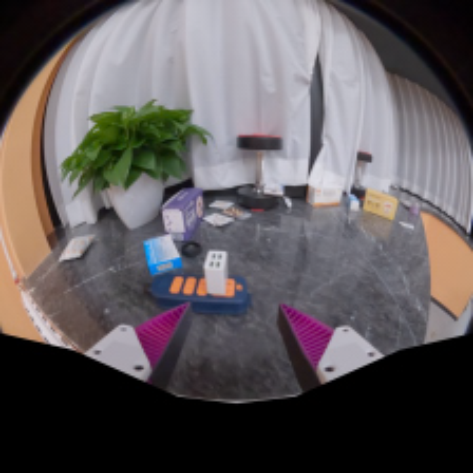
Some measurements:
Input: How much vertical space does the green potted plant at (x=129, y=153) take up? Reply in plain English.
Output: Its top is 36.0 centimeters up.
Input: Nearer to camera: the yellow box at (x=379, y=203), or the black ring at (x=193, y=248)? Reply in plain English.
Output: The black ring, I think.
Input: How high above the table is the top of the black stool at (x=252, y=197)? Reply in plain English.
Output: It reaches 25.5 centimeters.
